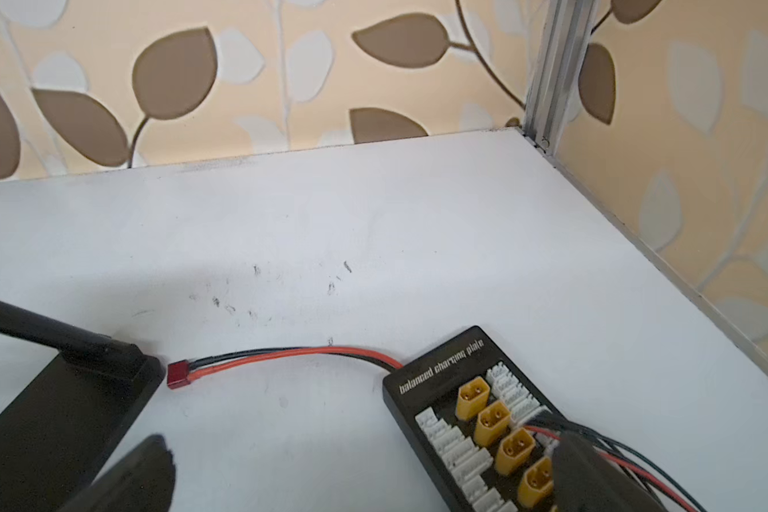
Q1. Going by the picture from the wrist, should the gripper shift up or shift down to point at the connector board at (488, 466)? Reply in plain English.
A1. Down, in its own frame.

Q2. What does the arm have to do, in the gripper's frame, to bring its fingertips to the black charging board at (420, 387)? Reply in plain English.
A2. Move 3.1 cm right, 6.8 cm down and 8.6 cm forward.

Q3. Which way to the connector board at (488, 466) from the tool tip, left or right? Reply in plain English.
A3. For the connector board at (488, 466), it's right.

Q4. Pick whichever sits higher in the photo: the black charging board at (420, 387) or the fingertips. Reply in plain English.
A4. In the photo, the black charging board at (420, 387) appears higher than the fingertips.

